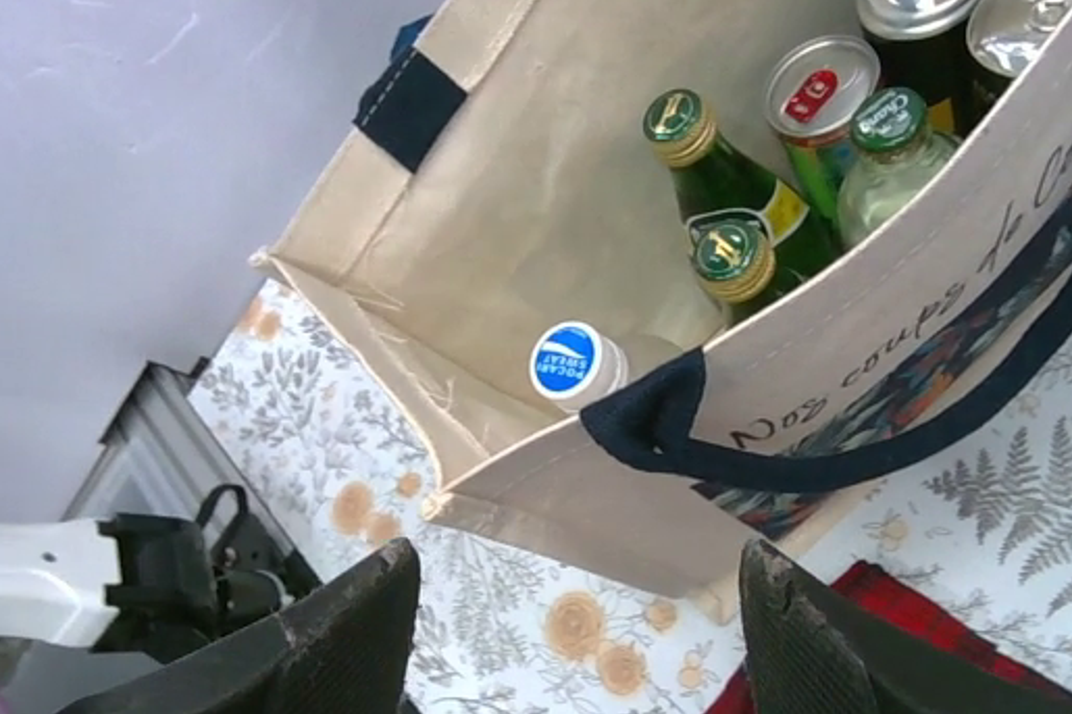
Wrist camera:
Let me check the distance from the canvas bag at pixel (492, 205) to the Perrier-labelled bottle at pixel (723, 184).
0.099 m
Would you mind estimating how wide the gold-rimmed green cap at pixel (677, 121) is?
0.024 m
